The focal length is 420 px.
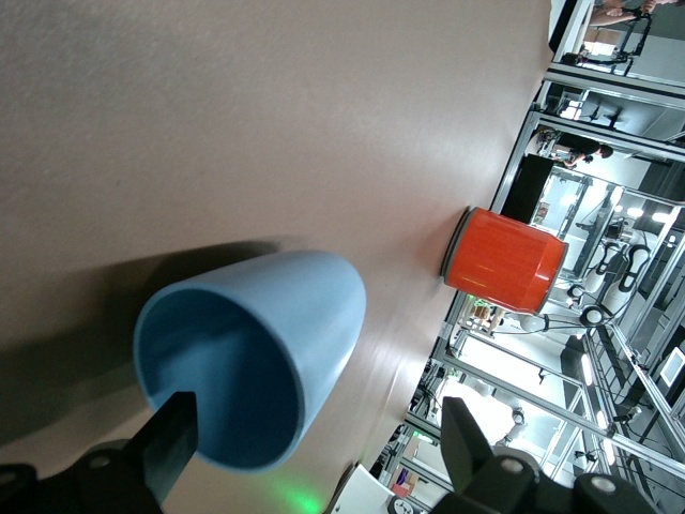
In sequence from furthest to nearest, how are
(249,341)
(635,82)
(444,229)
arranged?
(635,82) → (444,229) → (249,341)

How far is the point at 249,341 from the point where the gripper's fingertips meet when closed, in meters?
0.062

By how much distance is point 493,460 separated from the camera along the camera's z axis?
0.354 ft

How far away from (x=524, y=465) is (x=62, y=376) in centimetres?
14.8

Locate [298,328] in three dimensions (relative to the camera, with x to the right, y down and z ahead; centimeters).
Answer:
(-1.7, 2.4, 15.0)

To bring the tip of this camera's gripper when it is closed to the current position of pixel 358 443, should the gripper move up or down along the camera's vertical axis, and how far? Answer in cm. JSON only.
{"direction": "down", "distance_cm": 27.1}

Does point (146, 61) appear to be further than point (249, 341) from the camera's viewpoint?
No

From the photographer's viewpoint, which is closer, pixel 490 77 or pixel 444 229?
pixel 490 77

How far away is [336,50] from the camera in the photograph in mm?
214

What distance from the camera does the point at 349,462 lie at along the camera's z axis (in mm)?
750

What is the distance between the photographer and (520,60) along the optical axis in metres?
0.739

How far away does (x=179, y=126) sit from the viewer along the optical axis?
0.478 ft

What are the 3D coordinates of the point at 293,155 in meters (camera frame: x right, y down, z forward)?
(-0.027, -0.055, 0.217)

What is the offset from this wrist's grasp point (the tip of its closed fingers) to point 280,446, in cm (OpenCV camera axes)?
(-1.4, 0.7, -1.0)

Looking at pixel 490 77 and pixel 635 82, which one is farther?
pixel 635 82

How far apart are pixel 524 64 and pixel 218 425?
34.52 inches

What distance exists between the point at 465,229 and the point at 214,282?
725 mm

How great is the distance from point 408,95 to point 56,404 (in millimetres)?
299

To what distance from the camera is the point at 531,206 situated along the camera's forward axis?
5.636ft

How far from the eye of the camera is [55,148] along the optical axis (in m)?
0.112

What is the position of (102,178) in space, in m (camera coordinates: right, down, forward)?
(-0.075, -0.026, 0.127)

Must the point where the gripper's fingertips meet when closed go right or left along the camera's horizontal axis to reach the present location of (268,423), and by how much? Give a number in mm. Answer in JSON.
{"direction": "left", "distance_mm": 22}

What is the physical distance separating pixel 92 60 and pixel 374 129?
20.6 centimetres

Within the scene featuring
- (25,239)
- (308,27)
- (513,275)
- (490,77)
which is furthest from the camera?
(513,275)

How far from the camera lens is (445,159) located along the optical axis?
523 mm

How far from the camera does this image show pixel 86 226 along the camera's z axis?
129 mm

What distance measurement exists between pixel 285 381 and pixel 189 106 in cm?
12.4
